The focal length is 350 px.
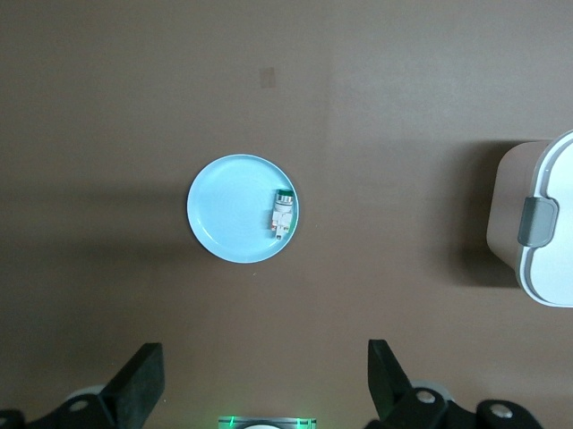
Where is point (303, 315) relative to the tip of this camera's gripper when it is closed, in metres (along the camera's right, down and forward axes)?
(0.037, 0.118, 0.474)

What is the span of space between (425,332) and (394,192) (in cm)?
27.5

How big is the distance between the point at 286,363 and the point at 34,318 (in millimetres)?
482

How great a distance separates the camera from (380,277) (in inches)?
24.39

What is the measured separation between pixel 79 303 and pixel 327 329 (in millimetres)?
462

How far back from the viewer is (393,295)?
2.059 ft

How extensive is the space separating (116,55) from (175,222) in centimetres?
27.7

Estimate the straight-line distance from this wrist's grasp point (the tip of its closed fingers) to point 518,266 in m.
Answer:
0.434

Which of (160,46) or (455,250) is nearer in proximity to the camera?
(160,46)

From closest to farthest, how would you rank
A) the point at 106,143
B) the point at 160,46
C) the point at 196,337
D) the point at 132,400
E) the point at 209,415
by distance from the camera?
the point at 132,400, the point at 160,46, the point at 106,143, the point at 196,337, the point at 209,415

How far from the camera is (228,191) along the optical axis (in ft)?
1.909

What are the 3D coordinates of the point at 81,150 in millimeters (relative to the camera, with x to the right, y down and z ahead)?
(-346, -113, 571)

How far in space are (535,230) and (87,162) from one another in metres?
0.675

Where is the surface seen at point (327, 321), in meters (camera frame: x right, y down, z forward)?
(0.070, 0.191, 0.641)

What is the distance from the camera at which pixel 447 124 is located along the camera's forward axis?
21.88 inches

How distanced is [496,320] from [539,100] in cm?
38.8

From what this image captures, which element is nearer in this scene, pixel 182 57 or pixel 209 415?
pixel 182 57

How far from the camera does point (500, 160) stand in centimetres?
56.8

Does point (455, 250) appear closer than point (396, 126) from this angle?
No

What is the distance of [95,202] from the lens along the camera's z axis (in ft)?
1.939

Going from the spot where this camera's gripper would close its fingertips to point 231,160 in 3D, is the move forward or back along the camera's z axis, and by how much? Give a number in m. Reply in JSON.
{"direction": "forward", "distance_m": 0.403}

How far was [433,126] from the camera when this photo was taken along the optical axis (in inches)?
21.92

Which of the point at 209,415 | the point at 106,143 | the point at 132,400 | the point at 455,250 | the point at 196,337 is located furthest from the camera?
the point at 209,415

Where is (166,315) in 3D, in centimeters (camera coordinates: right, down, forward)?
(-22.9, 18.1, 64.1)

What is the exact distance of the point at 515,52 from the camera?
52.9cm

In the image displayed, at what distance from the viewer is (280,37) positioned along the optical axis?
0.527 m

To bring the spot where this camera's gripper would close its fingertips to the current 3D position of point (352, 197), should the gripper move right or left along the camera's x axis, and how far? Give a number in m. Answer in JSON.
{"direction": "right", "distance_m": 0.116}
